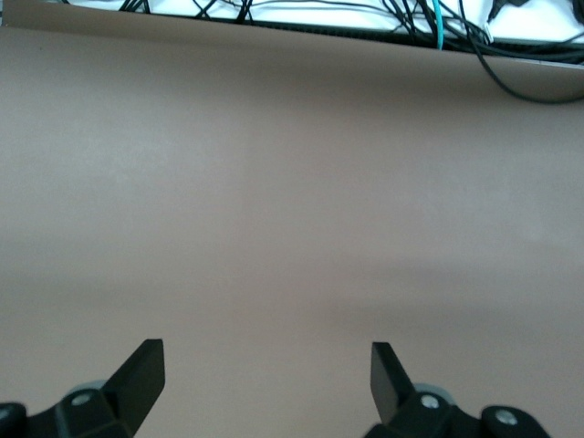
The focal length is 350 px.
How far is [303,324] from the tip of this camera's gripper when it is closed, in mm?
423

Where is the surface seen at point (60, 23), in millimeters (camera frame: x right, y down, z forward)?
(-357, -301, 535)

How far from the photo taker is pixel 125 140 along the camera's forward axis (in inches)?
21.58

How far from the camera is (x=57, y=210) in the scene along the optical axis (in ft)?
1.813

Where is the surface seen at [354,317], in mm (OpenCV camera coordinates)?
(98, 157, 573)

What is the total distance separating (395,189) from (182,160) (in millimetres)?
340

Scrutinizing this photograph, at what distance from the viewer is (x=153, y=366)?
0.139m

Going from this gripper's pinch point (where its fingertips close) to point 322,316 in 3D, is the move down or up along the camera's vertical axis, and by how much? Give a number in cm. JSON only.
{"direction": "down", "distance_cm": 9.5}

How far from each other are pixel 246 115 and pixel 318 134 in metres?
0.115

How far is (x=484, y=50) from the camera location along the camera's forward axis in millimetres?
550

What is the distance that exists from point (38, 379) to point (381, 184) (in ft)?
2.092

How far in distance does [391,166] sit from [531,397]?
45.7 centimetres

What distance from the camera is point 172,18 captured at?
1.765 ft

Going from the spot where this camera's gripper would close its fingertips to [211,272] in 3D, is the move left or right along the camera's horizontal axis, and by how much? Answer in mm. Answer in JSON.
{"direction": "left", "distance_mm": 122}

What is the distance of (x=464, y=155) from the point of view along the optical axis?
0.563 meters

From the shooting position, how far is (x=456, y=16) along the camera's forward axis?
0.544 metres

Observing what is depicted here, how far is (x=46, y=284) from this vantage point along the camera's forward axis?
0.559m

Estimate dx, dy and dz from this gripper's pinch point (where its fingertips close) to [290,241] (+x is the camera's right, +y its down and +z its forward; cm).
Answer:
(0.5, -2.6, 39.9)

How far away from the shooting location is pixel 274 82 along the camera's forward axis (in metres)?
0.548

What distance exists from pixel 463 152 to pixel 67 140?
62.4 cm

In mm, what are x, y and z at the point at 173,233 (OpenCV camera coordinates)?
(-191, 20, 559)

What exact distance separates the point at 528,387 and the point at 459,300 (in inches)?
7.66
